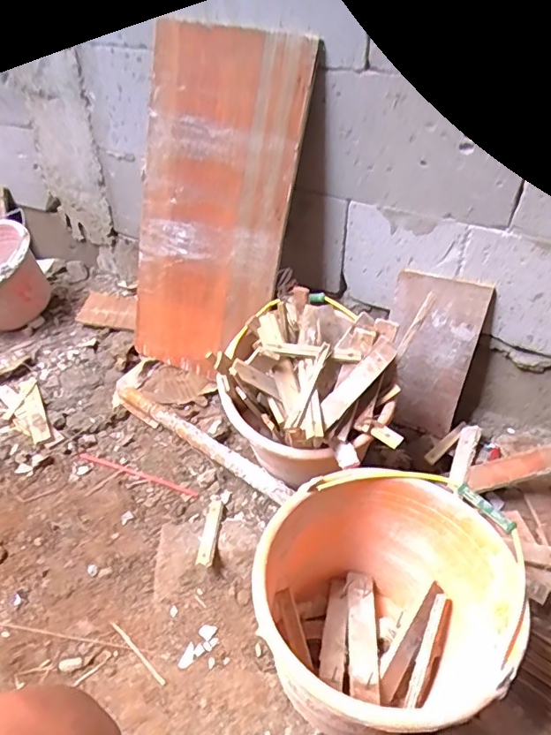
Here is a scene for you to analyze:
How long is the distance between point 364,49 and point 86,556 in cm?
90.9

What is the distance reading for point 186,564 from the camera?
80.5 cm

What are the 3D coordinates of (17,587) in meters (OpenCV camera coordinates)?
(-0.406, 0.345, 0.800)

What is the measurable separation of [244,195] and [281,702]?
2.592ft

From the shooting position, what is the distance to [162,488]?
0.954 metres

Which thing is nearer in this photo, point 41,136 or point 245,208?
point 245,208

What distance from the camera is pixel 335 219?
3.163ft

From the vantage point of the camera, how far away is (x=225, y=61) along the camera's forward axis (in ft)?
2.791

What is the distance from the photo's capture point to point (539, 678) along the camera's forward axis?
2.359 ft

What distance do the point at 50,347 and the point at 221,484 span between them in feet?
1.925

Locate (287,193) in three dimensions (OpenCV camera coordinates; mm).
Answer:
(21, -302, 883)

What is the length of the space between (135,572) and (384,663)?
0.402 m

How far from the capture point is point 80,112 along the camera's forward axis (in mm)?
1149

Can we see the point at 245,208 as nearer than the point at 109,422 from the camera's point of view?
Yes

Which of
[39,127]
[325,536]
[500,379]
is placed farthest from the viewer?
[39,127]

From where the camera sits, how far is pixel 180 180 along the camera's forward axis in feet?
3.156

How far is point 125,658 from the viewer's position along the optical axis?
2.374 ft

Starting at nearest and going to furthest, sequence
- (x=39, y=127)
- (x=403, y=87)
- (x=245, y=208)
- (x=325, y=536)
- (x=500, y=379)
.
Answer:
(x=325, y=536) < (x=403, y=87) < (x=245, y=208) < (x=500, y=379) < (x=39, y=127)

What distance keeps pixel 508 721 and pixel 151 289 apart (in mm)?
972

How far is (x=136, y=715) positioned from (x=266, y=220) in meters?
0.780

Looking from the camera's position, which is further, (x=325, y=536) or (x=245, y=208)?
(x=245, y=208)

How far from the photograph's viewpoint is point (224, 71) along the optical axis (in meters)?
0.859

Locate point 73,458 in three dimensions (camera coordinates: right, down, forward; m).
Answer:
(-0.398, 0.180, 1.005)
